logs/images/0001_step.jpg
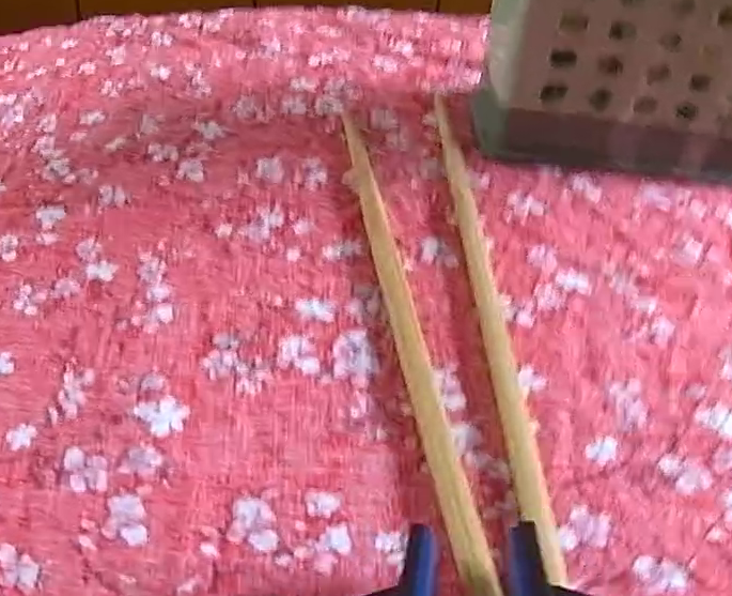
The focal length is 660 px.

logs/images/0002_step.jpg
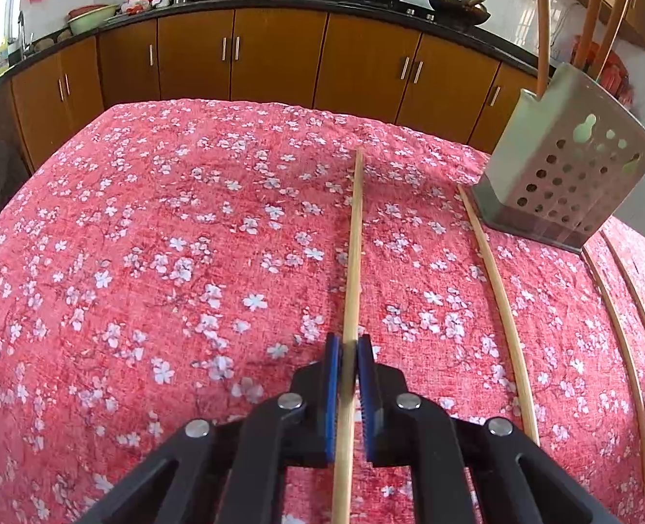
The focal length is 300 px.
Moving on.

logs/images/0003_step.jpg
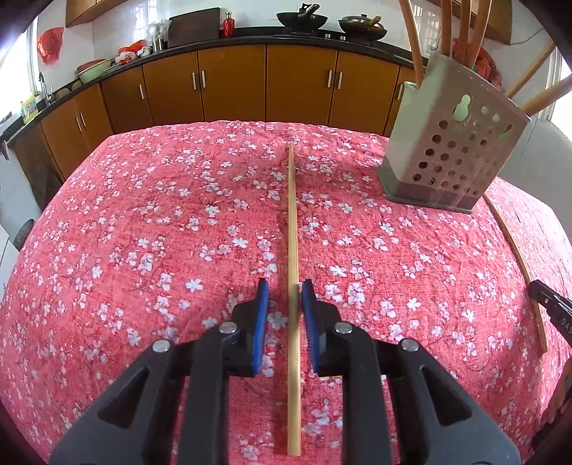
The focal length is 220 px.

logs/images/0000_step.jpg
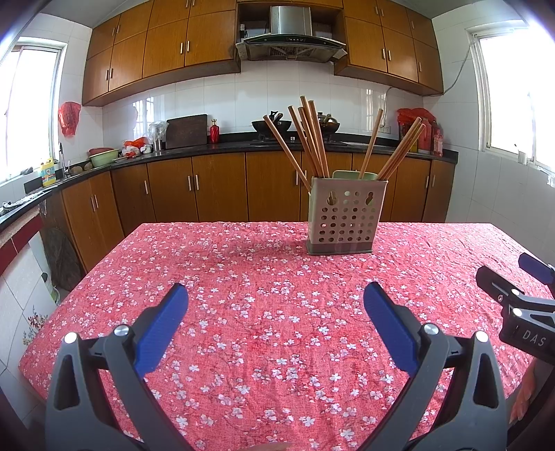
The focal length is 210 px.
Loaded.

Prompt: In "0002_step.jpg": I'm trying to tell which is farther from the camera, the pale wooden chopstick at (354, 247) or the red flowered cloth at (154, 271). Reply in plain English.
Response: The pale wooden chopstick lies farther out.

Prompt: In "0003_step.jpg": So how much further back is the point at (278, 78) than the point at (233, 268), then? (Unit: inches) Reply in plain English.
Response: Roughly 33.6 in farther from the camera.

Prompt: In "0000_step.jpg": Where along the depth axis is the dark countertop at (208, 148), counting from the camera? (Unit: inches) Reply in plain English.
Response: It's roughly 55.7 in from the lens.

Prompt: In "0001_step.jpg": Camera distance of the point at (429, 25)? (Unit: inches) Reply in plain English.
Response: The point at (429, 25) sits about 13.1 in away.

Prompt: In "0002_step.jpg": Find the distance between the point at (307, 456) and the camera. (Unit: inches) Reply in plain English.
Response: Roughly 2.3 in.

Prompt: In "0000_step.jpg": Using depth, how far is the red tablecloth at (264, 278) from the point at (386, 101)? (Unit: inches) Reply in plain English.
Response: Looks like 91.6 in.

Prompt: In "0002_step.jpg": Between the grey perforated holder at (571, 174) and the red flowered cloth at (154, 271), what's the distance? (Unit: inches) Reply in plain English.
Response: That's roughly 11.2 in.

